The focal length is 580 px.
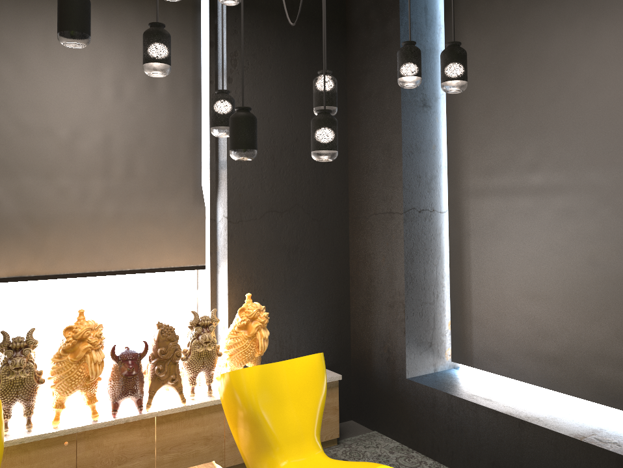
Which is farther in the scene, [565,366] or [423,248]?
[423,248]

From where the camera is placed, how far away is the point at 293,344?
4.58 metres

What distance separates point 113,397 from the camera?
347cm

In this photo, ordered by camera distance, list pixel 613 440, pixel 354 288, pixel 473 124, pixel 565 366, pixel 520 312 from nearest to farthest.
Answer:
1. pixel 613 440
2. pixel 565 366
3. pixel 520 312
4. pixel 473 124
5. pixel 354 288

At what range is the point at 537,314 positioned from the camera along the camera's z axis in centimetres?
383

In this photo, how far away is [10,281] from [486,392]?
3.20 m

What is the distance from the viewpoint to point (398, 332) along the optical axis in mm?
4361

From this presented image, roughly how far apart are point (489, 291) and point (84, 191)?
2.91 m

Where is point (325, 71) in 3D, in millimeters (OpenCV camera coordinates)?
(71, -817, 2851)

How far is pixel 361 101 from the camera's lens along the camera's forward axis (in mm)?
4630

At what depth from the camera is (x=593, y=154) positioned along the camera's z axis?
3438mm

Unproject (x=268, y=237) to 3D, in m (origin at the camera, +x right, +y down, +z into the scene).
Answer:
(-0.33, 0.03, 4.43)

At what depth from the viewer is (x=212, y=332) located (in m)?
3.76

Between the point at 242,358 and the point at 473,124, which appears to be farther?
the point at 473,124

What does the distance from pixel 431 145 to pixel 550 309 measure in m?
1.47

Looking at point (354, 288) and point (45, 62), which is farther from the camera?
point (354, 288)

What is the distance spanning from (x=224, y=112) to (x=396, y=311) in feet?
7.33

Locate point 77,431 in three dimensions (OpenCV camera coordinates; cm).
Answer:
(-132, 111, 333)

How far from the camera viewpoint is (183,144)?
4.28m

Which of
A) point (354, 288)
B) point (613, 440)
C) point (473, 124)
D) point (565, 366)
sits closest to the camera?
point (613, 440)

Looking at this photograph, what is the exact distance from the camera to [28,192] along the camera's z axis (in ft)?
12.2

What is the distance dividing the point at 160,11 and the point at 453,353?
11.1 feet

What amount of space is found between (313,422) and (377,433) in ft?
4.71
